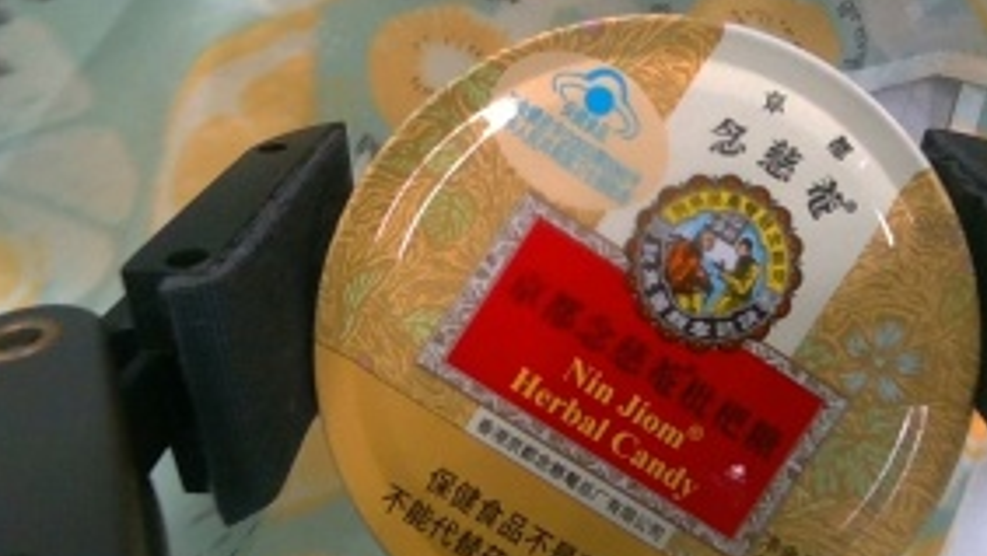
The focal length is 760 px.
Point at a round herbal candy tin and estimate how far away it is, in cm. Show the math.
Position in the image: (649, 291)
Edge pixels: (320, 339), (978, 339)
Apparent size = 978 - 320 = 658 px
True size ≈ 6.2 cm
Depth = focal length * true size / apparent size = 760 * 6.2 / 658 = 7.2 cm
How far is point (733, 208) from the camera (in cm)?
7.1
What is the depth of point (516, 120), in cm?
7.0
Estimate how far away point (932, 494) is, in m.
0.073
